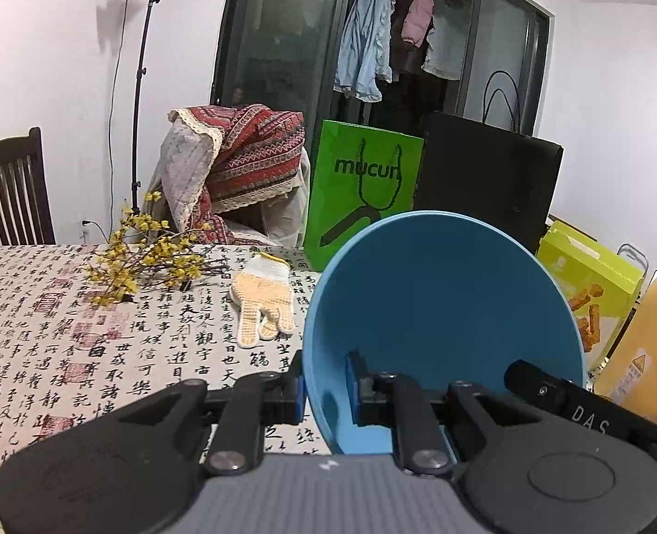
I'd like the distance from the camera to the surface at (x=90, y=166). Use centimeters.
141.9
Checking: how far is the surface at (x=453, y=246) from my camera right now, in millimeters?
182
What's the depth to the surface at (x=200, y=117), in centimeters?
107.2
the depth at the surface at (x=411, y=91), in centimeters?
281.6
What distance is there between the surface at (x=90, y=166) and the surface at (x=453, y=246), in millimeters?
1859
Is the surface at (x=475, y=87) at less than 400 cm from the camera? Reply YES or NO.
YES
